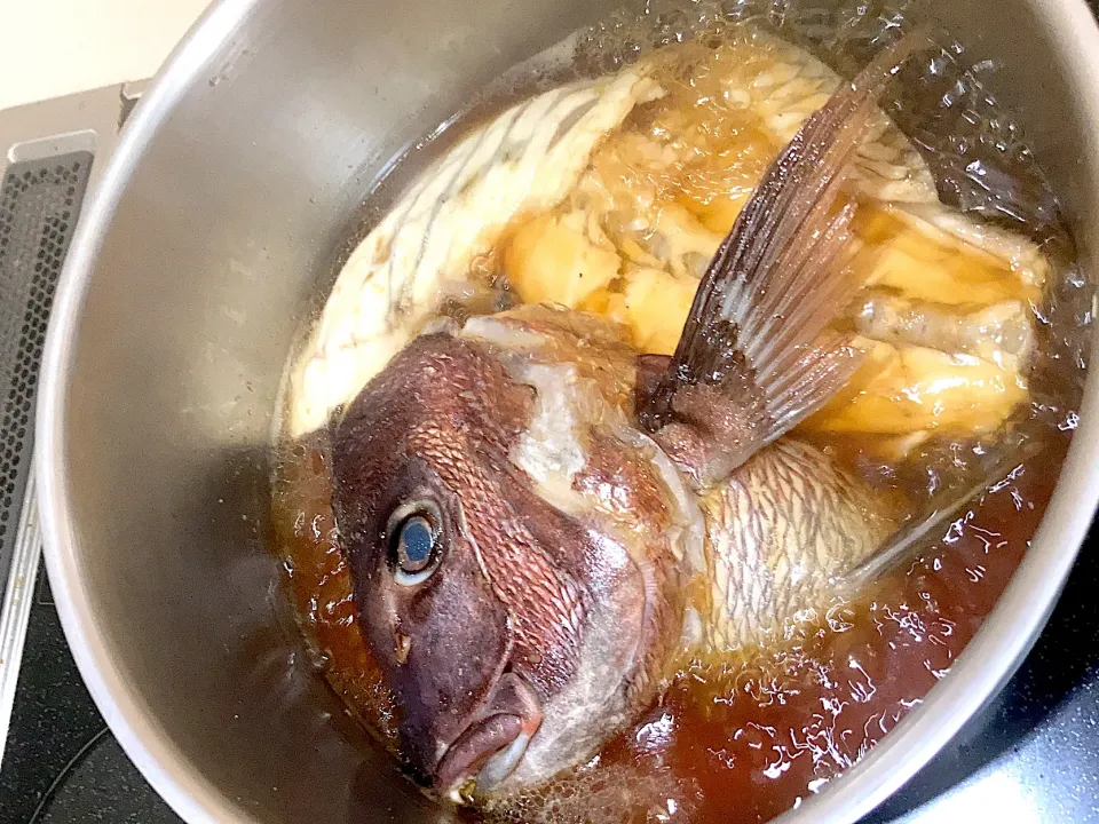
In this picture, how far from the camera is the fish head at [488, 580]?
33.3 cm

